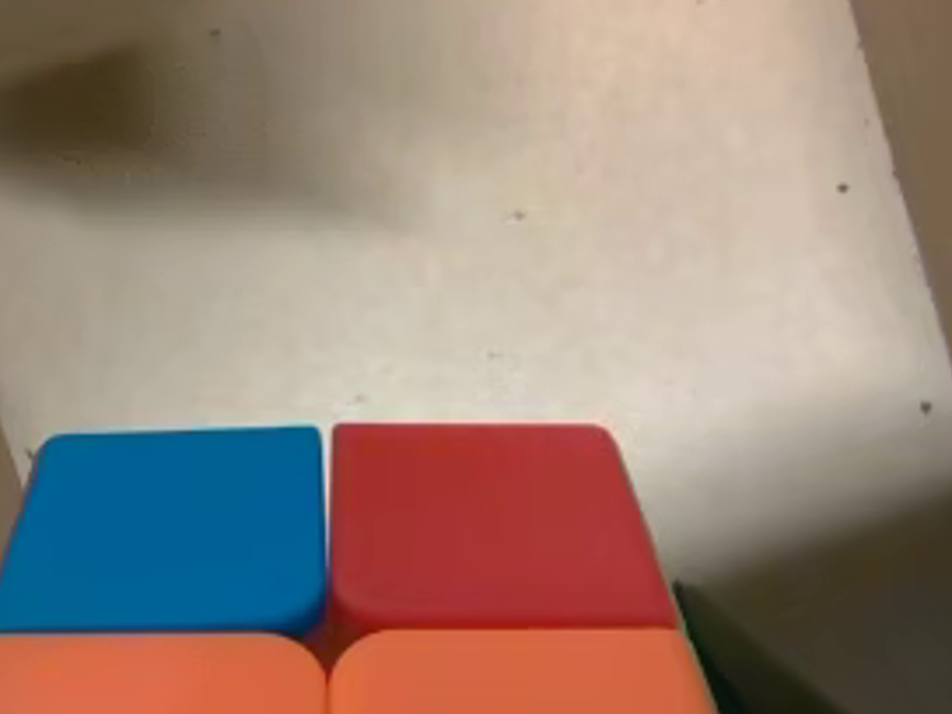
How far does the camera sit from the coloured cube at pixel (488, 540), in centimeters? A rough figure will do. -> 8
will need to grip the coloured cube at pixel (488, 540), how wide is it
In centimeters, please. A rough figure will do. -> 2
